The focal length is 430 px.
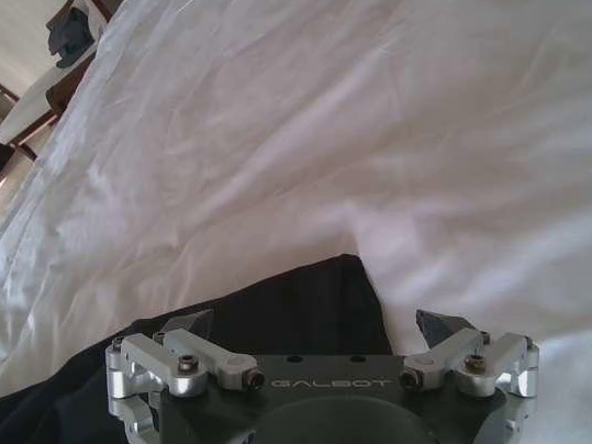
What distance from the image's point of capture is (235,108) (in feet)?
1.78

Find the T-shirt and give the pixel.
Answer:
[224, 328]

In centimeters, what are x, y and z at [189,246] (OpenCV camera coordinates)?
(-10.9, 2.5, 43.8)

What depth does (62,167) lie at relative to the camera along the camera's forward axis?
0.81m

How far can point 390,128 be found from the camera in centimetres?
36.4

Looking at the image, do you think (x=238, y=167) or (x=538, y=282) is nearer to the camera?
(x=538, y=282)

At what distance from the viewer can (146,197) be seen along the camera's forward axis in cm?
56.2

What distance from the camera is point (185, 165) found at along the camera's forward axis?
54.6 cm

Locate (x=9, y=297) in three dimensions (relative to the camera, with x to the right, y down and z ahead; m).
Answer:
(-0.421, 0.110, 0.624)

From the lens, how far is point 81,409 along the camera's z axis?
33.0 cm

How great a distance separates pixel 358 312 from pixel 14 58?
15.228ft

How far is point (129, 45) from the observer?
1.06 meters

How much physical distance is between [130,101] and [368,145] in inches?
23.77

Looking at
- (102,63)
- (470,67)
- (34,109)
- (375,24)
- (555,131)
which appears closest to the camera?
(555,131)

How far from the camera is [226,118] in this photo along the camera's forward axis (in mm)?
542

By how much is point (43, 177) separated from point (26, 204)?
81 mm

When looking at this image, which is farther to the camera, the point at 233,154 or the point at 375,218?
the point at 233,154

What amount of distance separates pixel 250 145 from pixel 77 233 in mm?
320
